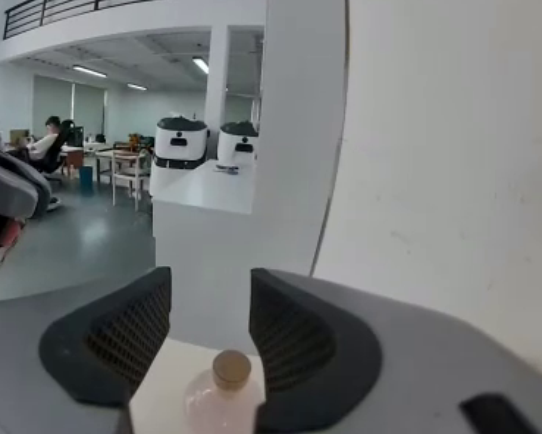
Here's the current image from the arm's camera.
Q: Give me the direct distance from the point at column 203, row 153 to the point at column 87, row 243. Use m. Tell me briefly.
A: About 1.41 meters.
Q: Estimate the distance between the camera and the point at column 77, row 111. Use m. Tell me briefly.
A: Roughly 3.57 meters from the viewpoint.
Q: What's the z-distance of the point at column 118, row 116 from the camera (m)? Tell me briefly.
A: I'd say 4.36 meters.
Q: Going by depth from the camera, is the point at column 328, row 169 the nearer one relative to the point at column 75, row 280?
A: yes
